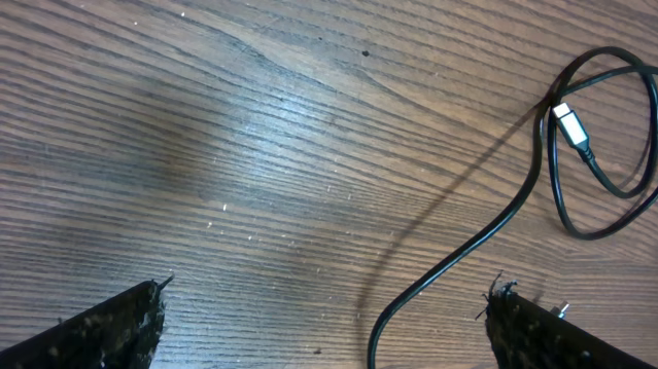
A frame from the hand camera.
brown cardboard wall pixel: brown cardboard wall not found
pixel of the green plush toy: can't see any green plush toy
nearer the camera, the point at <510, 273> or the point at <188, 251>: the point at <188, 251>
depth to the silver plug: 22.2 cm
range to the point at <527, 164>: 22.7 cm
